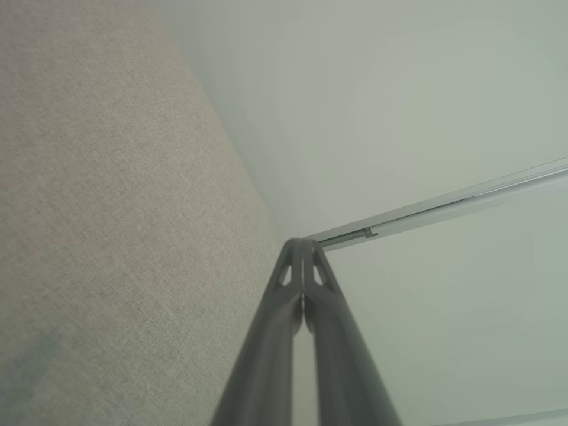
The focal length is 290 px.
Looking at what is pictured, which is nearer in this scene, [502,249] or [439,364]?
[502,249]

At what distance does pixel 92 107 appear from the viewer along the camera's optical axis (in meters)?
0.213

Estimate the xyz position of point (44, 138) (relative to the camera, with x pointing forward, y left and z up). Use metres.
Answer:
(0.176, 0.141, 0.044)

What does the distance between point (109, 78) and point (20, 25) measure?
62mm

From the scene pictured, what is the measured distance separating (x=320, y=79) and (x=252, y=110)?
0.542 ft

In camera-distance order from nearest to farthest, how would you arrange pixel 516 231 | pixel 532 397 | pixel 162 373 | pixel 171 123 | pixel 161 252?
pixel 162 373, pixel 161 252, pixel 171 123, pixel 516 231, pixel 532 397

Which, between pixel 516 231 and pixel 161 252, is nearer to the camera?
pixel 161 252

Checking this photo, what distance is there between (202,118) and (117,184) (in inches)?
6.88

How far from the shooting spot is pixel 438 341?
0.899 meters

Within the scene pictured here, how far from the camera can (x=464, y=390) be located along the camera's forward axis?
3.202ft

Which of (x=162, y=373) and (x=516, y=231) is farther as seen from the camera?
(x=516, y=231)

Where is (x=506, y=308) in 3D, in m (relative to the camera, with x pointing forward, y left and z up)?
(0.789, -0.635, -0.275)

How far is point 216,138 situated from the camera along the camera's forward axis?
371 mm

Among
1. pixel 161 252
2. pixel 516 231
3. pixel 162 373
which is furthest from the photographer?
pixel 516 231

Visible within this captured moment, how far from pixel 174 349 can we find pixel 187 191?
0.134 m

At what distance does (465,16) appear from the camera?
498mm

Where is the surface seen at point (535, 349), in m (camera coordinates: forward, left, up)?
(0.832, -0.771, -0.423)

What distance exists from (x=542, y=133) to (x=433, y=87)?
0.795 feet

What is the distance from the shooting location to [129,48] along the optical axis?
0.902 feet

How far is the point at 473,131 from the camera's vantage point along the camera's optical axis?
589mm

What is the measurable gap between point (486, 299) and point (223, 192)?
830 millimetres

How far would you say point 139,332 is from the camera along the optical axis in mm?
190

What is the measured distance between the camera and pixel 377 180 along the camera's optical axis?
0.684 metres
